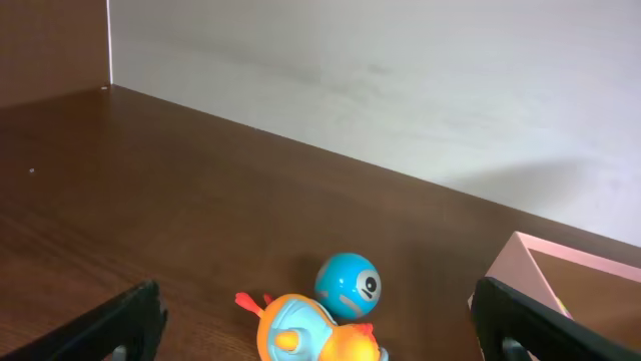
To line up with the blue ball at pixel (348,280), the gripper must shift right.
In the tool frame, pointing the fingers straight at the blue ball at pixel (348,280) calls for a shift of 2.2 cm to the right and 12.1 cm down.
